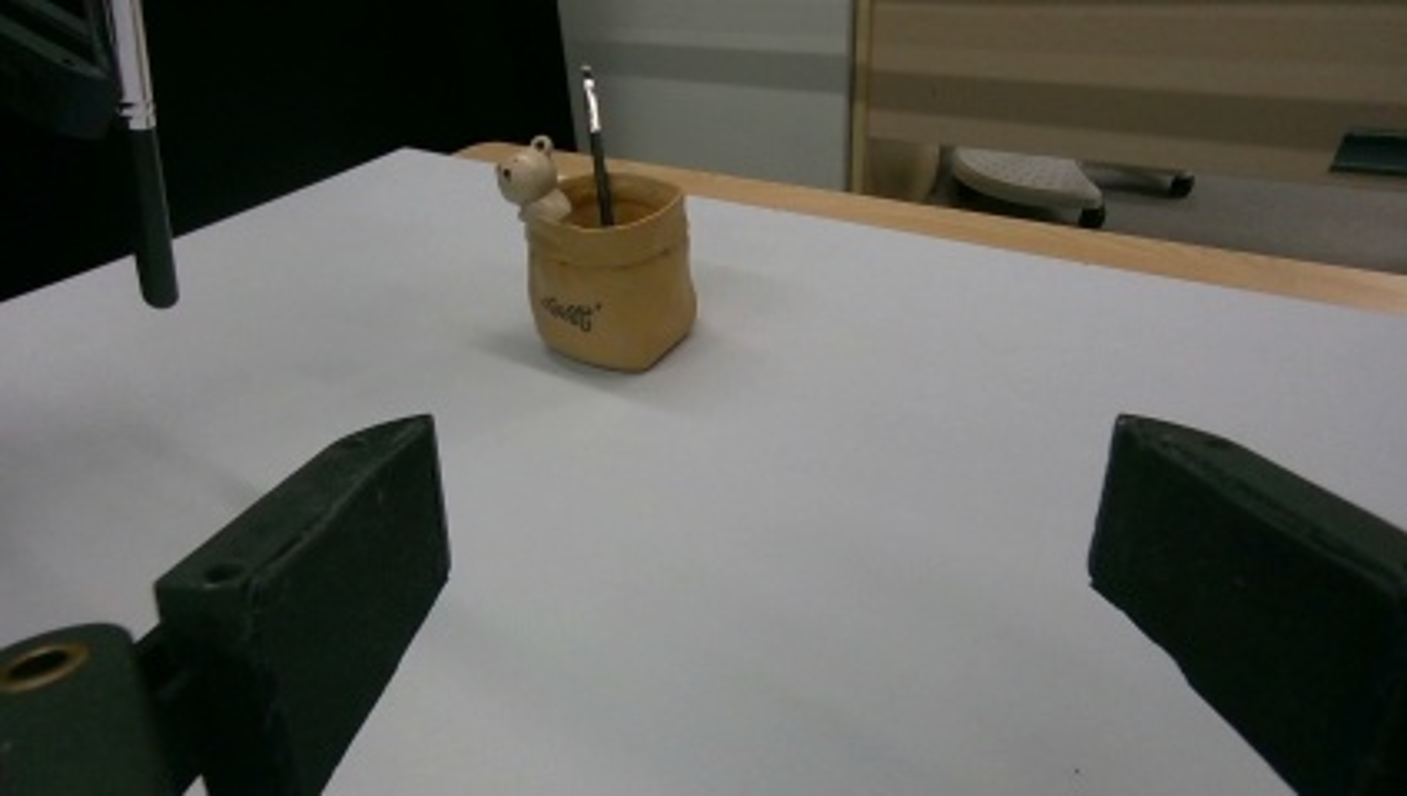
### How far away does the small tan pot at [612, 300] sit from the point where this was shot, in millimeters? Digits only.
330

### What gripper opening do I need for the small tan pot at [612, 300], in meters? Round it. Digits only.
0.08

